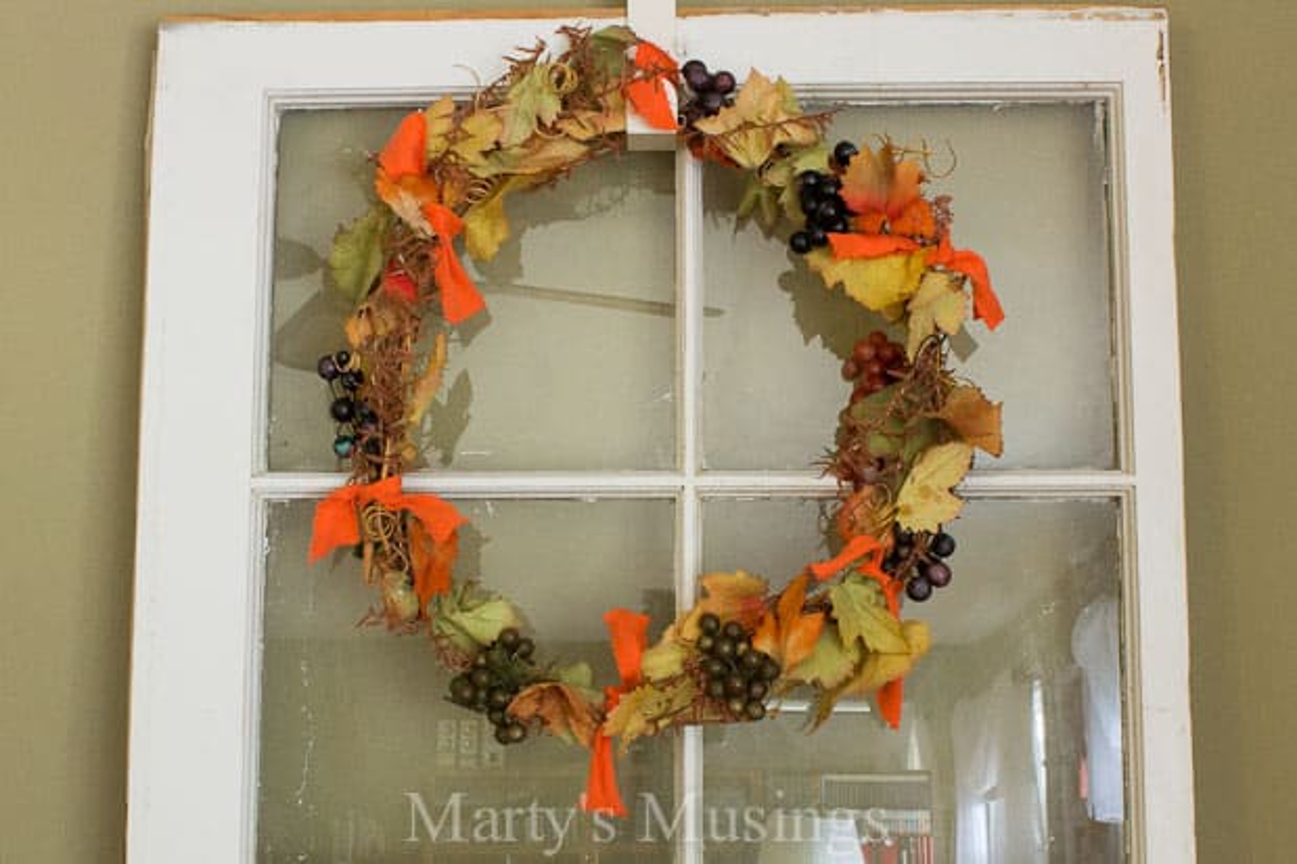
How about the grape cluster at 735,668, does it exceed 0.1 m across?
No
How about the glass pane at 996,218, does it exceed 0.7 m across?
No
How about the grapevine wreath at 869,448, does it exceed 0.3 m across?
Yes
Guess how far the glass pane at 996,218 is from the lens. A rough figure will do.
1.5 m
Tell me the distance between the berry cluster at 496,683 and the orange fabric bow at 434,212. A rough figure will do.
0.3 m
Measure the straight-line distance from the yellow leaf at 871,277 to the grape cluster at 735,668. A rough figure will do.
0.3 m
